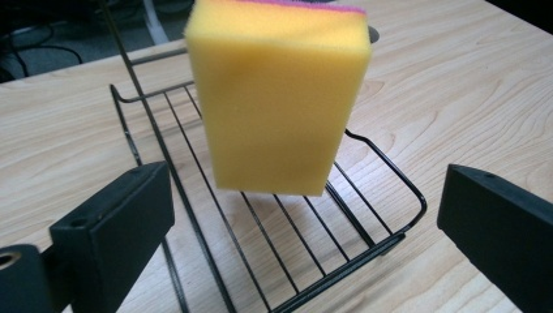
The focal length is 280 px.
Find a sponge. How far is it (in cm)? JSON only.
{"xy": [279, 52], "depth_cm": 10.5}
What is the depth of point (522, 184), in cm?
24.5
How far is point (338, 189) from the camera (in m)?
0.23
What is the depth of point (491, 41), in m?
0.37
